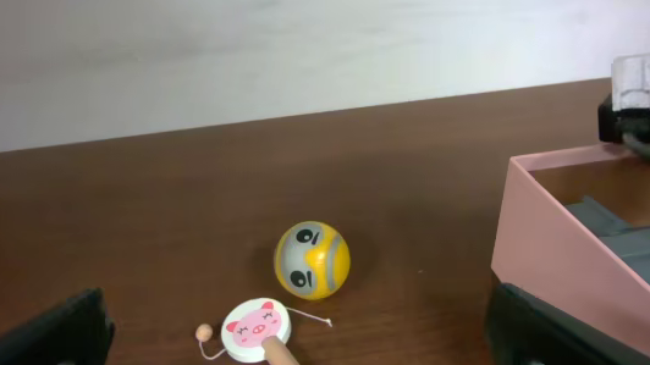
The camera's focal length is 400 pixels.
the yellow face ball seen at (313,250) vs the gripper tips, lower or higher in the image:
higher
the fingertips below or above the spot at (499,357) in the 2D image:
above
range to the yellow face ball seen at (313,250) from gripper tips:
19 centimetres
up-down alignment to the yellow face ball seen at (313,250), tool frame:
down: 10 centimetres
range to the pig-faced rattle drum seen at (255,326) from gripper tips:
21 centimetres
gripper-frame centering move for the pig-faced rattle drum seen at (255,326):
left: 3 centimetres, down: 15 centimetres
